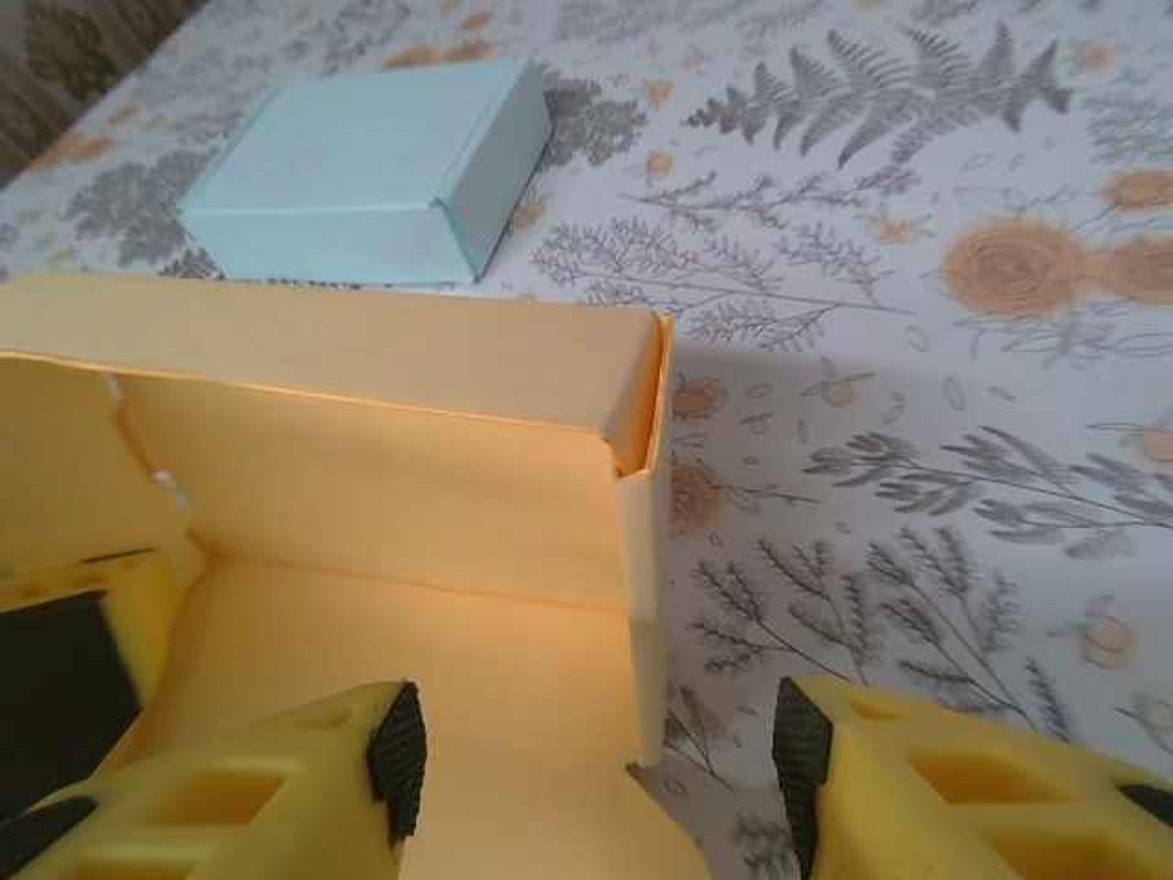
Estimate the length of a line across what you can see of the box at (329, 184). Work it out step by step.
Physical size ≈ 16.7 cm
Endpoints: (184, 198), (534, 165)
Apparent size = √((534 - 184)² + (198 - 165)²) = 352 px
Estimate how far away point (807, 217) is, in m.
0.283
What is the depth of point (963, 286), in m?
0.247
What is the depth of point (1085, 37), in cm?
29.7
